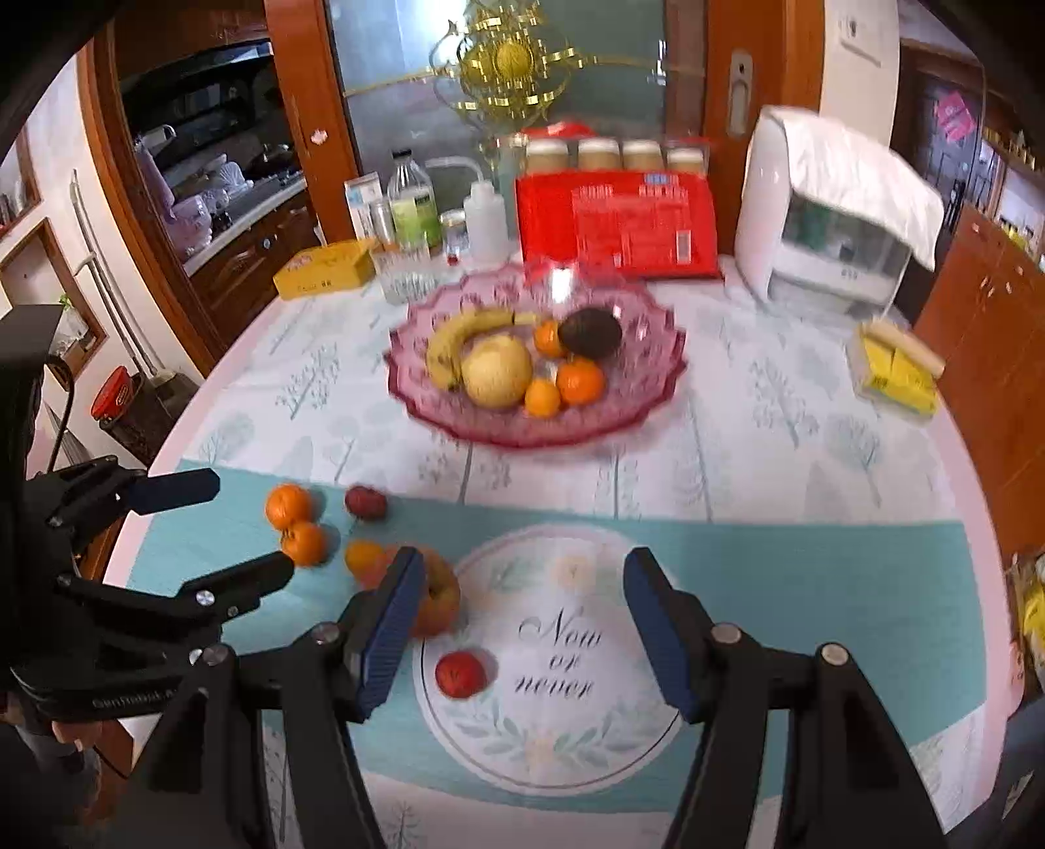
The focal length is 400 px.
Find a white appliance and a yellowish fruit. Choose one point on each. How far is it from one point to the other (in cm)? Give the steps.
White appliance: pixel (803, 234), depth: about 35.9 cm
Yellowish fruit: pixel (498, 366), depth: about 33.9 cm
Difference in the image plane: about 42.8 cm
Depth difference = 35.9 - 33.9 = 2.0 cm
Total distance = sqrt(difference in the image plane^2 + depth difference^2) = sqrt(42.8^2 + 2.0^2) = 42.8 cm
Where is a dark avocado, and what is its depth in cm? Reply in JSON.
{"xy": [589, 331], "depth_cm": 34.2}
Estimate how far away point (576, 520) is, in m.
0.313
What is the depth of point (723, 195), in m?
0.497
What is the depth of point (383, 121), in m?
0.491
